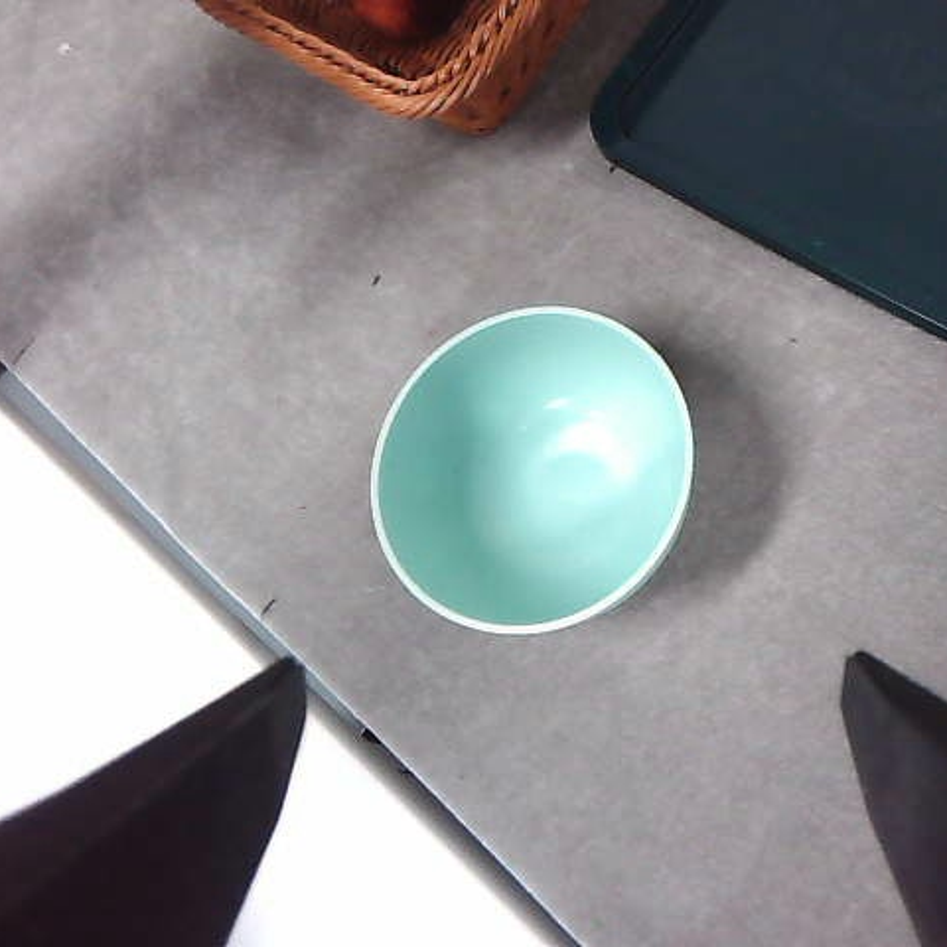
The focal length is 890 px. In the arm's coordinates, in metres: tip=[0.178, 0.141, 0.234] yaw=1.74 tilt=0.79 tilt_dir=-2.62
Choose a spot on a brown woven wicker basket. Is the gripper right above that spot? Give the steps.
Brown woven wicker basket: pixel (468, 77)
Spot straight below the gripper: (775, 760)
Gap right in the picture ≈ -0.093 m
Gap up in the picture ≈ 0.257 m
Picture right, in the arm's axes = (cos(yaw), sin(yaw)) = (cos(1.74), sin(1.74)) = (-0.168, 0.986)
Picture up, in the arm's axes = (-sin(yaw), cos(yaw)) = (-0.986, -0.168)
Move = gap right × picture right + gap up × picture up = -0.093 × (-0.168, 0.986) + 0.257 × (-0.986, -0.168) = (-0.238, -0.135) m
Goal = tip + move = (0.178, 0.141) + (-0.238, -0.135) = (-0.060, 0.006) m
Distance to move = √((-0.238)² + (-0.135)²) = 0.274 m
Lined up (within 0.02 m)? 0.274 ≥ 0.02, so no
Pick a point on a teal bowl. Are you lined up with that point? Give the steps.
Teal bowl: pixel (533, 472)
Spot straight below the gripper: (775, 760)
Gap right in the picture ≈ -0.088 m
Gap up in the picture ≈ 0.112 m
Picture right, in the arm's axes = (cos(yaw), sin(yaw)) = (cos(1.74), sin(1.74)) = (-0.168, 0.986)
Picture up, in the arm's axes = (-sin(yaw), cos(yaw)) = (-0.986, -0.168)
Move = gap right × picture right + gap up × picture up = -0.088 × (-0.168, 0.986) + 0.112 × (-0.986, -0.168) = (-0.096, -0.106) m
Goal = tip + move = (0.178, 0.141) + (-0.096, -0.106) = (0.082, 0.035) m
Distance to move = √((-0.096)² + (-0.106)²) = 0.143 m
Lined up (within 0.02 m)? 0.143 ≥ 0.02, so no
